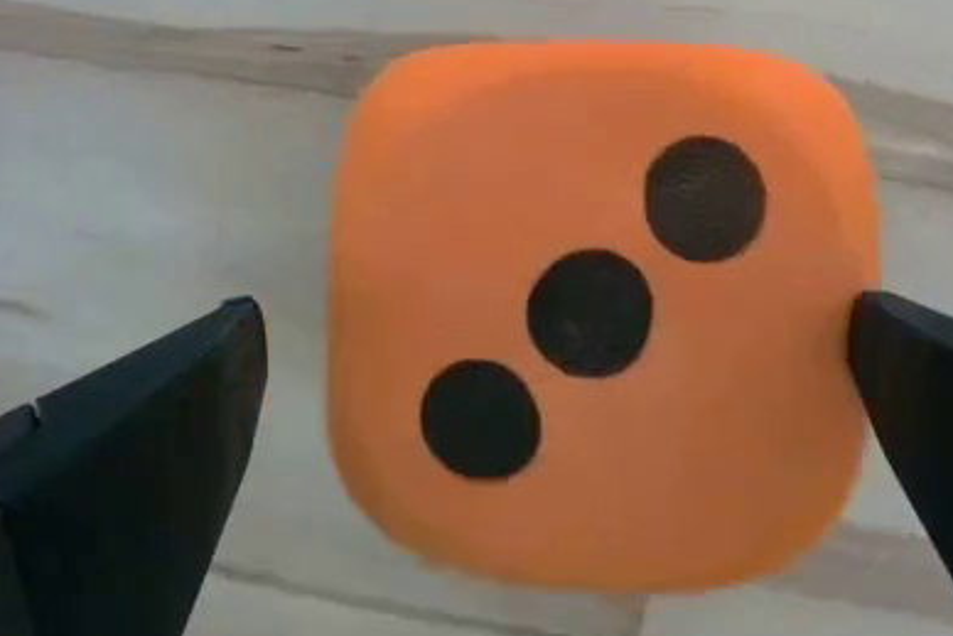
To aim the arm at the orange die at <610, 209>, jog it 0.4 centimeters right and 1.7 centimeters up.
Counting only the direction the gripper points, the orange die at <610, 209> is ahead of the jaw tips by 0.7 centimeters.
